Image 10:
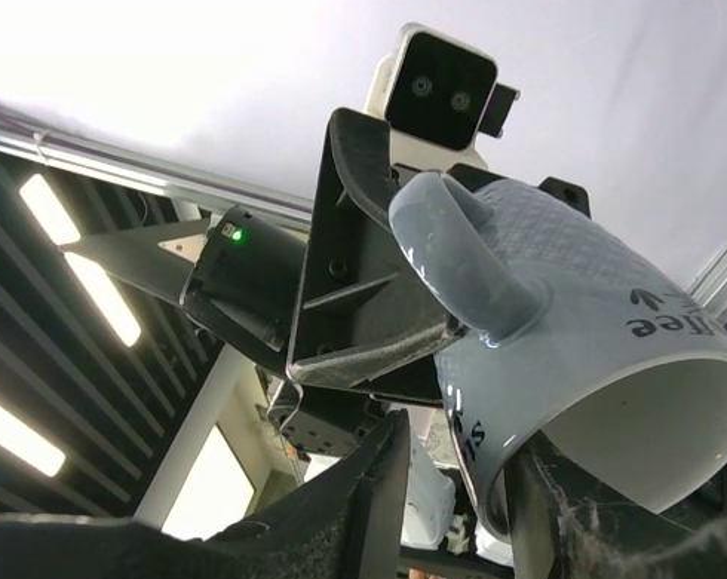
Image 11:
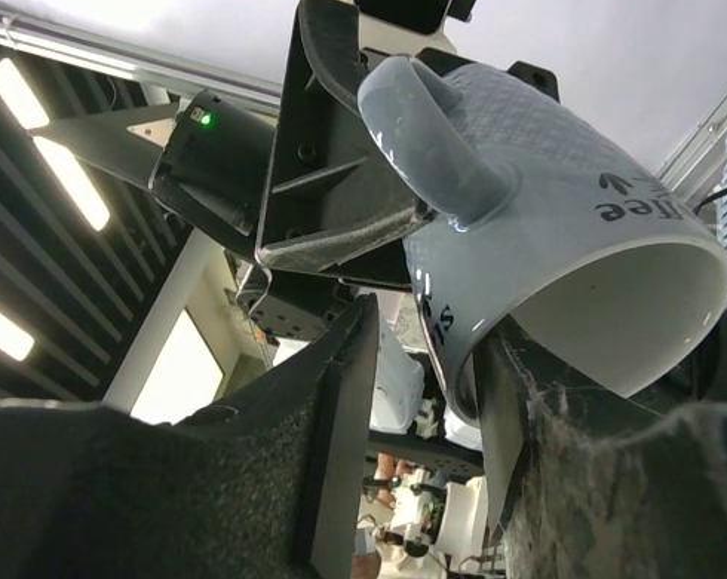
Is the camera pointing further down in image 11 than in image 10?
Yes.
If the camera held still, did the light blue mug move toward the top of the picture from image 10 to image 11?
Yes.
